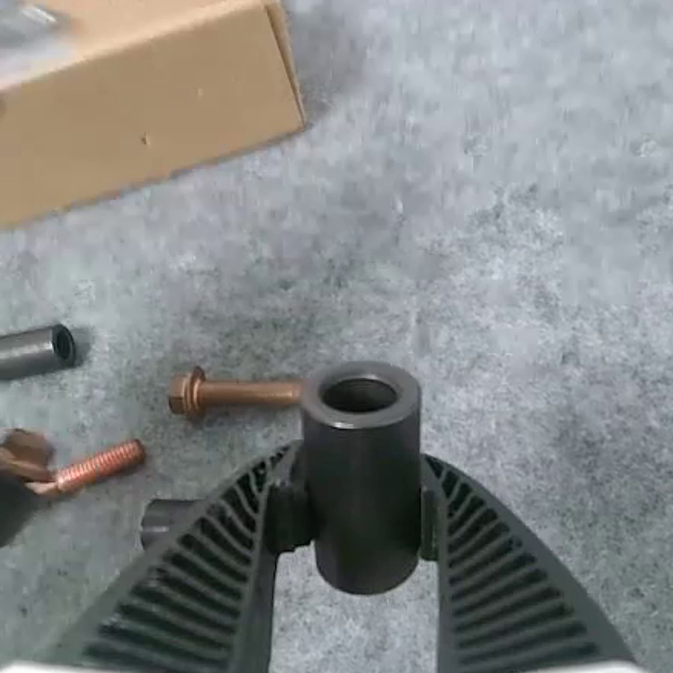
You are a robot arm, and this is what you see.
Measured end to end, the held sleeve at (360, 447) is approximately 4.2 centimetres.
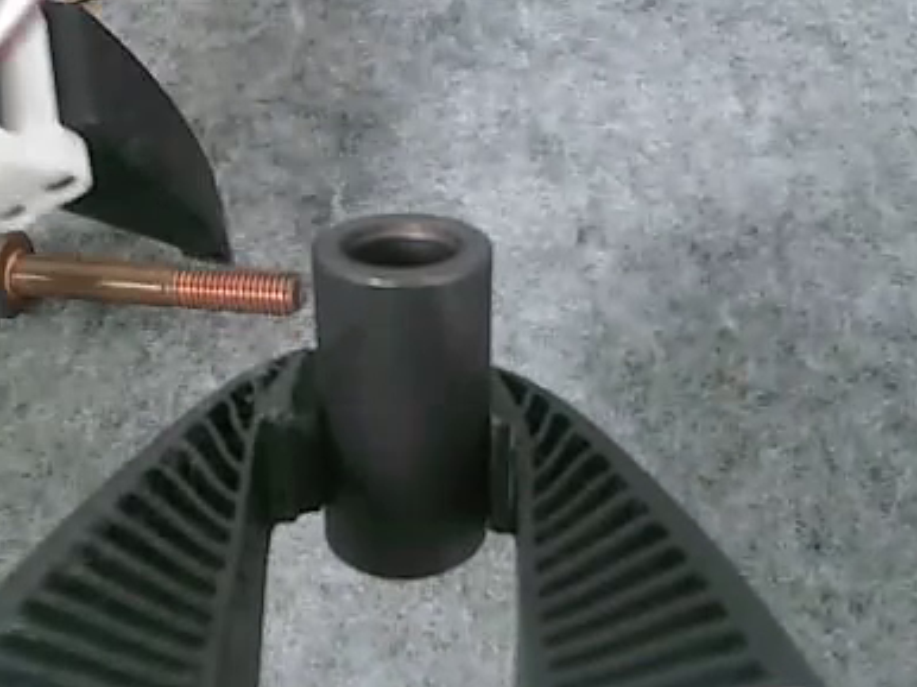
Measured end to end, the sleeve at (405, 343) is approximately 4.3 centimetres.
